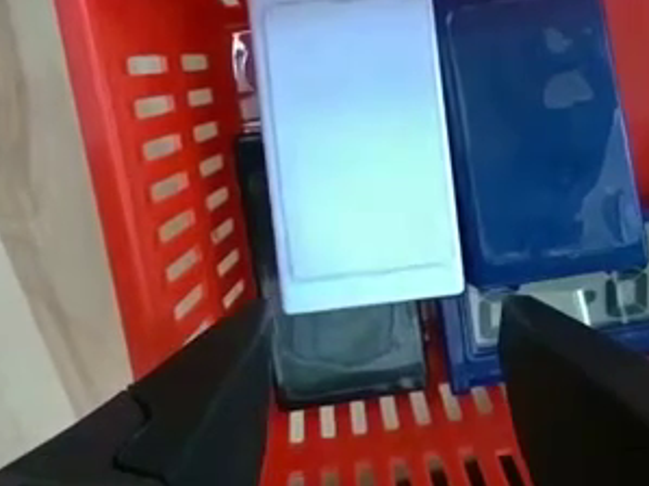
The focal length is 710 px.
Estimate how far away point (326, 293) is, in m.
0.134
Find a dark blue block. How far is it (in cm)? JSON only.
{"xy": [539, 135], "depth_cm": 13.6}
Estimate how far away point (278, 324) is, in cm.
15.2
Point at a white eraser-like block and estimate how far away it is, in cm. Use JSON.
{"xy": [354, 137], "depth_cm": 13.4}
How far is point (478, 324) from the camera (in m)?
0.151
